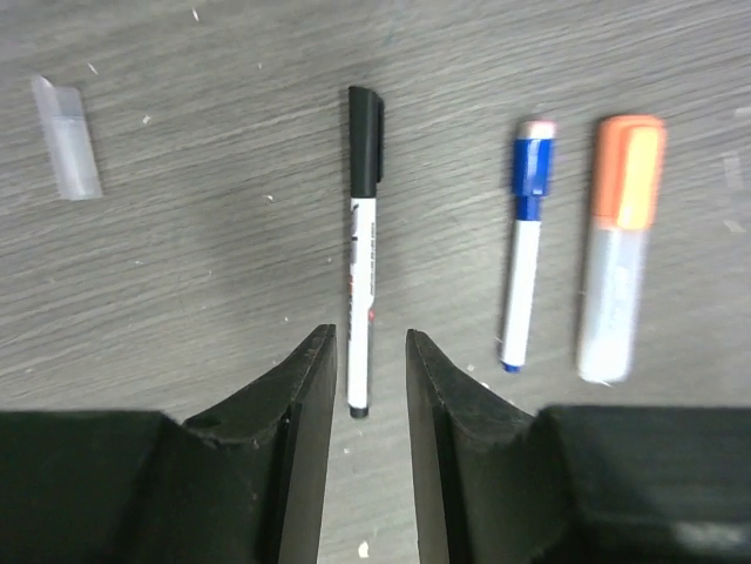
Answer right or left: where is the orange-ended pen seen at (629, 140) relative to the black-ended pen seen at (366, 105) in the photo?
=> right
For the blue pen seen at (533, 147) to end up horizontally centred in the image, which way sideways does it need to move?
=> left
